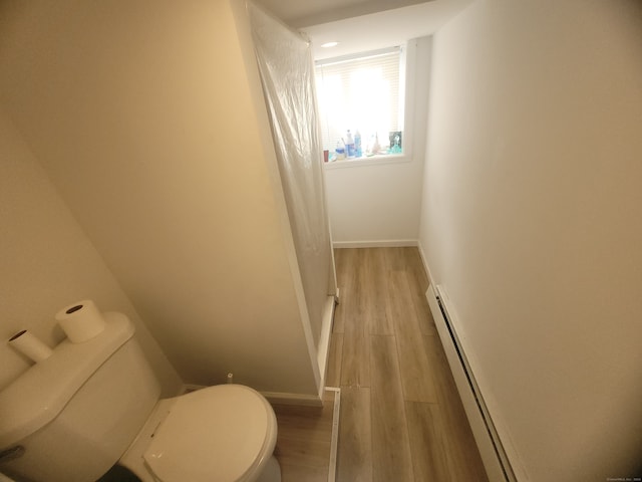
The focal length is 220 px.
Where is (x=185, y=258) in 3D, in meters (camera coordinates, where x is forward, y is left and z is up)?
(0.88, 0.54, -0.07)

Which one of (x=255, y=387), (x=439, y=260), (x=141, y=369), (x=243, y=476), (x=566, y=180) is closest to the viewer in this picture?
(x=566, y=180)

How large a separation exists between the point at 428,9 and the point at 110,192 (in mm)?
1585

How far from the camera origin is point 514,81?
2.36 ft

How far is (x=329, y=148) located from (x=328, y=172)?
0.30 metres

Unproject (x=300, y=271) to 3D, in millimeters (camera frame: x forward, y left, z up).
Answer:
(1028, 95, -141)

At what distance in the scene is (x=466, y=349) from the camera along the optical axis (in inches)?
43.4

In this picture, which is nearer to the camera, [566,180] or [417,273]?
[566,180]

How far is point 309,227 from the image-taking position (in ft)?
3.77

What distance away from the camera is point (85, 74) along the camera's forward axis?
0.63m

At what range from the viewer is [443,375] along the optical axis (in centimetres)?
129

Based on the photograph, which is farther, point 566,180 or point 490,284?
point 490,284

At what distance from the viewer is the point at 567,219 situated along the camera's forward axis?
547 millimetres

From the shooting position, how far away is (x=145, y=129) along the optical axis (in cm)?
67

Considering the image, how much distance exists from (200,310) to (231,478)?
0.60m

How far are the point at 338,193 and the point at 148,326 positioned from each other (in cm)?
186

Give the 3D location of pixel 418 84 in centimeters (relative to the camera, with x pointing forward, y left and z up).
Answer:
(181, -79, 126)

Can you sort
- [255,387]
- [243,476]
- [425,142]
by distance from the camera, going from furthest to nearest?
[425,142] > [255,387] > [243,476]

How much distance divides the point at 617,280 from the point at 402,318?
52.6 inches

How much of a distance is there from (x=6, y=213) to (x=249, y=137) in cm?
83

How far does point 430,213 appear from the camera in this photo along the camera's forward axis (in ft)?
6.32

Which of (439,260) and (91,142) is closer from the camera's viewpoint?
(91,142)

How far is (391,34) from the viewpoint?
1.45 metres
